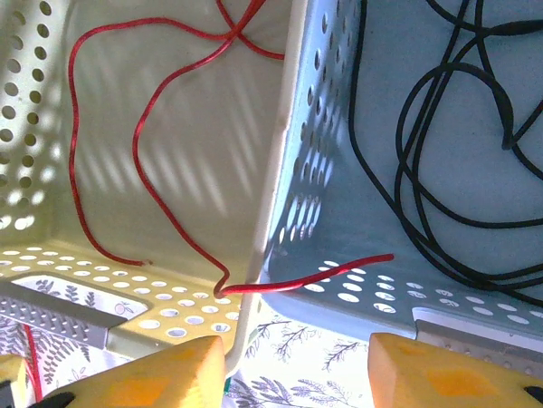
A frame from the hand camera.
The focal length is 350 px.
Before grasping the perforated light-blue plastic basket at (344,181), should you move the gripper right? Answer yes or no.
Yes
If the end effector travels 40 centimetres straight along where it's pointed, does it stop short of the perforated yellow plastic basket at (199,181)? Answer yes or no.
No
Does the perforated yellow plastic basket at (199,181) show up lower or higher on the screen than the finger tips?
Higher
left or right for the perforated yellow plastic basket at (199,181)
Left
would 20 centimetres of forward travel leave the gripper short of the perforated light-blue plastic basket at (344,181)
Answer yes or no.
No
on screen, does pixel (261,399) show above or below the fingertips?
Below
